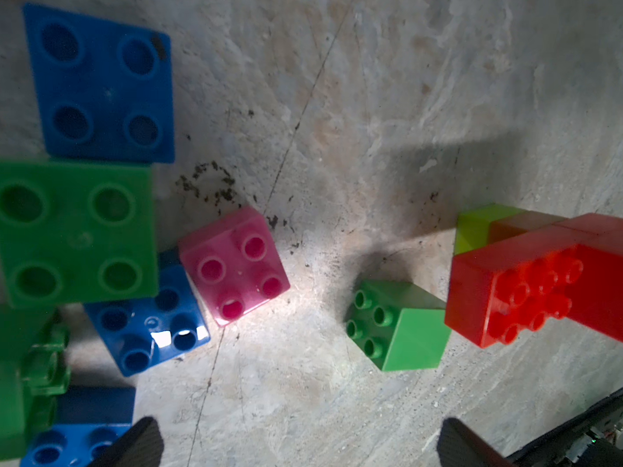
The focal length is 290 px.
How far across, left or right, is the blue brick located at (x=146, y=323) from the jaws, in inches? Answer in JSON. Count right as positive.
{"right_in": -2.1}
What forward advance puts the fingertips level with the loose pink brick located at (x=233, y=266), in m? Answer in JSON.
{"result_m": 0.034}
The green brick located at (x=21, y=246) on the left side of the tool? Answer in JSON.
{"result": true}
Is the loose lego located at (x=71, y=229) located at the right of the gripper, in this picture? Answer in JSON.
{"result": false}
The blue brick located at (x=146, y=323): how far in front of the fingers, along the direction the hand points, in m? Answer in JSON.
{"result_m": 0.019}
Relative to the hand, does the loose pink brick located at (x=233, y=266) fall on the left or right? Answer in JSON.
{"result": "left"}
